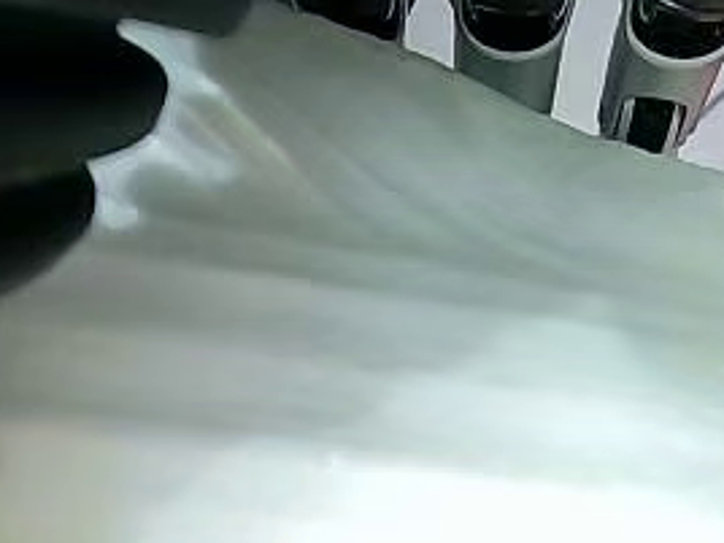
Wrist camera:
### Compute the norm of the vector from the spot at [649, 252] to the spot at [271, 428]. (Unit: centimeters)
4.8

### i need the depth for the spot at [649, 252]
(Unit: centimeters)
9.8

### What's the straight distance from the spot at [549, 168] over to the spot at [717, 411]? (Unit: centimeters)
3.3

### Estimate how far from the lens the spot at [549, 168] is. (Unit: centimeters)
9.8

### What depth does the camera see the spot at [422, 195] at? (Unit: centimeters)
9.2

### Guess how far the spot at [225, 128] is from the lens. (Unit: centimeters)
8.6

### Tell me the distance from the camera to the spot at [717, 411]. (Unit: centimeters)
9.3

